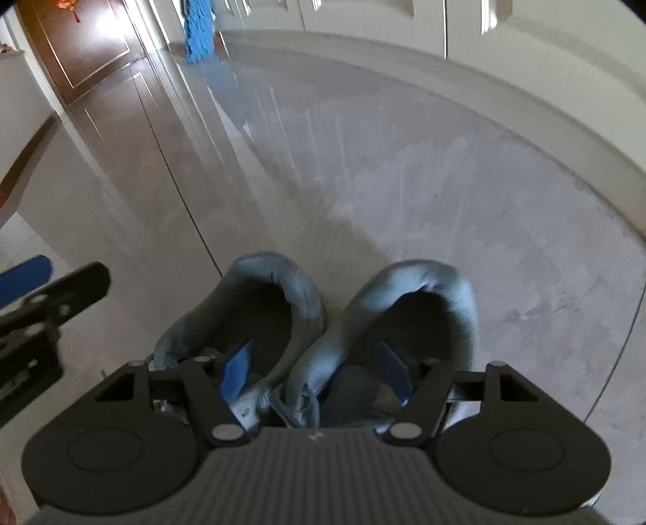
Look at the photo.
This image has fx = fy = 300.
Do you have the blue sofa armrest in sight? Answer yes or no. No
Point to the floor. <404, 182>
Is the spot at pixel <233, 236> or is the spot at pixel <258, 180> the farther one from the camera? The spot at pixel <258, 180>
How much distance separates the camera from the spot at pixel <158, 105>? About 68.0 cm
